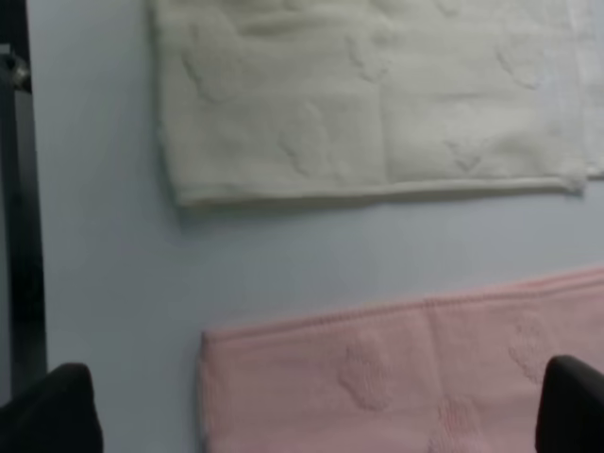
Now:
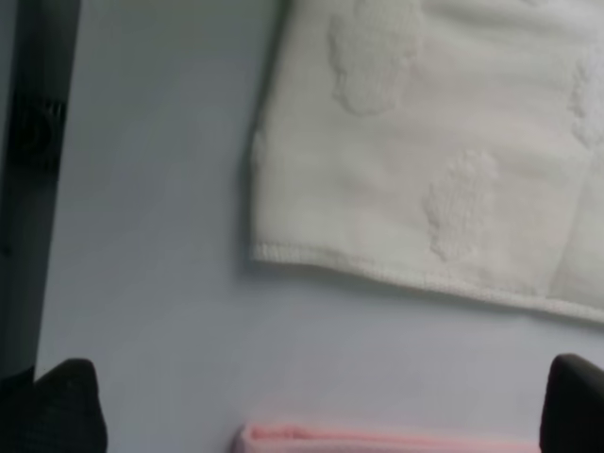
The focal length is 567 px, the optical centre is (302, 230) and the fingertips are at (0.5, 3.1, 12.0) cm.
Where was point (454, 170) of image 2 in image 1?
[293, 119]
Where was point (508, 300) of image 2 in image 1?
[363, 191]
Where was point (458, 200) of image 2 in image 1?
[302, 136]
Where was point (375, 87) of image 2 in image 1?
[223, 83]
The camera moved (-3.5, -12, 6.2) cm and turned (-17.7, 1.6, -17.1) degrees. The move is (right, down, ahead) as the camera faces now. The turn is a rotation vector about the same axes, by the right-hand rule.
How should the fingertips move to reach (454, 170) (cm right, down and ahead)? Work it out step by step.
Match in image 1: (293, 119)
Lens distortion: small
With the camera's turn undone = (293, 119) rotated by (17.7, -1.6, 17.1) degrees = (340, -78)
Parallax in y = -78 − 170 = -248 px
Pixels from centre = -78 − 230 = -308 px
Depth = (focal length × move down − pixels from centre × move ahead) / parallax = (567 × (-12) − (-308) × 6.2) / (-248) = (-6804 − (-1909.6)) / (-248) = -4894.4 / (-248) = 19.7 cm
Right of the camera = (x − centre x) × depth / focal length = (454 − 302) × 19.7 / 567 = 5.3 cm
Down from the camera = (y − centre y) × depth / focal length = (170 − 230) × 19.7 / 567 = -2.1 cm
From the fingertips = (right, down, depth) − fingertips = (5.3, -2.1, 19.7) − (0.5, 3.1, 12.0) = (4.8, -5.2, 7.7) cm
If I closed now, would that point be between the fingertips? no
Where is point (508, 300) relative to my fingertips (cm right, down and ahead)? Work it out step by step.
Match in image 1: (363, 191)
Lens distortion: small
With the camera's turn undone = (363, 191) rotated by (17.7, -1.6, 17.1) degrees = (387, 28)
Parallax in y = 28 − 300 = -272 px
Pixels from centre = 28 − 230 = -202 px
Depth = (focal length × move down − pixels from centre × move ahead) / parallax = (567 × (-12) − (-202) × 6.2) / (-272) = (-6804 − (-1252.4)) / (-272) = -5551.6 / (-272) = 20.4 cm
Right of the camera = (x − centre x) × depth / focal length = (508 − 302) × 20.4 / 567 = 7.4 cm
Down from the camera = (y − centre y) × depth / focal length = (300 − 230) × 20.4 / 567 = 2.5 cm
From the fingertips = (right, down, depth) − fingertips = (7.4, 2.5, 20.4) − (0.5, 3.1, 12.0) = (6.9, -0.6, 8.4) cm
If I closed now, would that point be between the fingertips? no
